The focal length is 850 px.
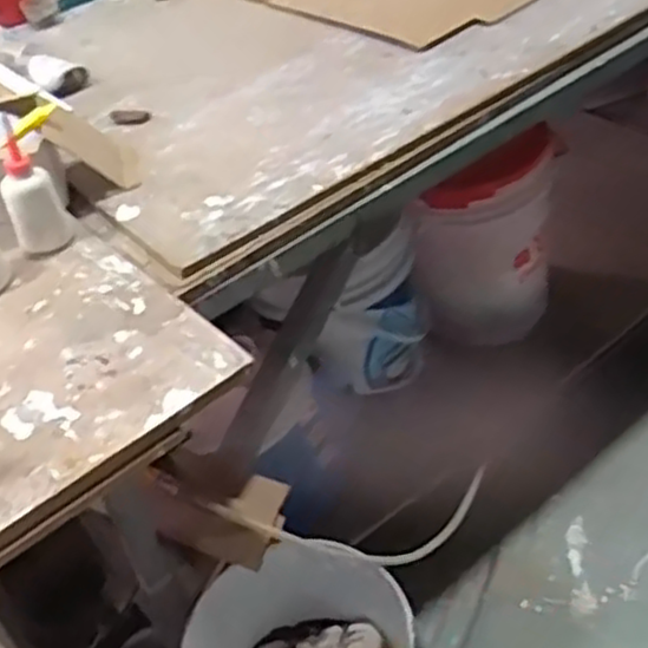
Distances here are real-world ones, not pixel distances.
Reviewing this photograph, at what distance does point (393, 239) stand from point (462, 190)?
0.503 feet

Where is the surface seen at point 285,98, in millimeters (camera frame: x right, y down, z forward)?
(-57, -329, 1237)

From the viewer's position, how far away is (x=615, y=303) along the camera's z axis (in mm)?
1740

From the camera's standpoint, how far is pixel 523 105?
1.273 metres

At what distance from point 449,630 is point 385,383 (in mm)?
430

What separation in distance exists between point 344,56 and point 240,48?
0.235 meters

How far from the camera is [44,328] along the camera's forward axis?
0.899 meters

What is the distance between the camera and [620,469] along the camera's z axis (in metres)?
1.604

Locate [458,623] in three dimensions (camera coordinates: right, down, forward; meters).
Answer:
(0.229, 0.510, 1.467)

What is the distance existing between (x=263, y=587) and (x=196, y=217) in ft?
1.988

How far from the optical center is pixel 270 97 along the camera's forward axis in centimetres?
123.7

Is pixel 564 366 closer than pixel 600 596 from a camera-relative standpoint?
No

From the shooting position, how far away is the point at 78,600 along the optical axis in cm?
146.6

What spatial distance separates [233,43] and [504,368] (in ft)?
2.696

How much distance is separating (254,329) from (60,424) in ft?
2.235

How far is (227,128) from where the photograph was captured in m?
1.236

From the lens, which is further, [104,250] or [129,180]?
[129,180]

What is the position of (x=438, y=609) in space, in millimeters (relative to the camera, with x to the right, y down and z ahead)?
(197, 493, 1487)

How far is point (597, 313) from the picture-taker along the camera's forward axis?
1.747 meters

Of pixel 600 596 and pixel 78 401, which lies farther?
pixel 600 596

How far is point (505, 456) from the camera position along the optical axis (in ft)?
5.707

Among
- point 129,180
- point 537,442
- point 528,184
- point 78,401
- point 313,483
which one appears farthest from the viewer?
point 537,442

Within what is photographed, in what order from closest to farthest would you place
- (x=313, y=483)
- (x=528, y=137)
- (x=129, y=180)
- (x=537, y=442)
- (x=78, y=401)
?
(x=78, y=401) → (x=129, y=180) → (x=313, y=483) → (x=528, y=137) → (x=537, y=442)
